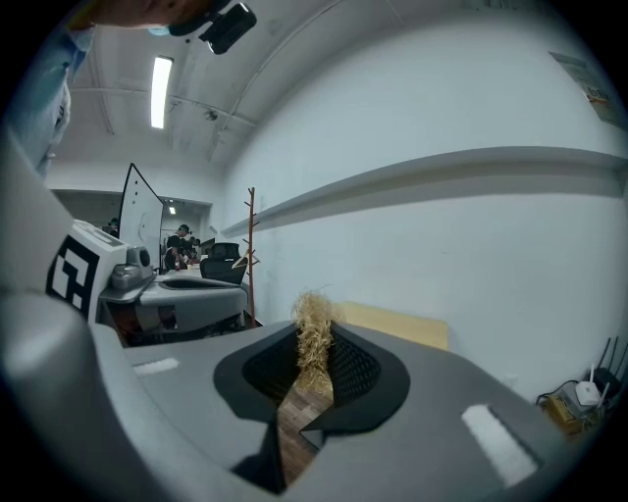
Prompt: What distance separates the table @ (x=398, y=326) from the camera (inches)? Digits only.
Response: 21.9

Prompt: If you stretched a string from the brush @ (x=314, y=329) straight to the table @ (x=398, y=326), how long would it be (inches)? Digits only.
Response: 26.0

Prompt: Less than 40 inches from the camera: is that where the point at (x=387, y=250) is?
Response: Yep.

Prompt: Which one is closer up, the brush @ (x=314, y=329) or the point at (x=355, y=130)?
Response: brush @ (x=314, y=329)

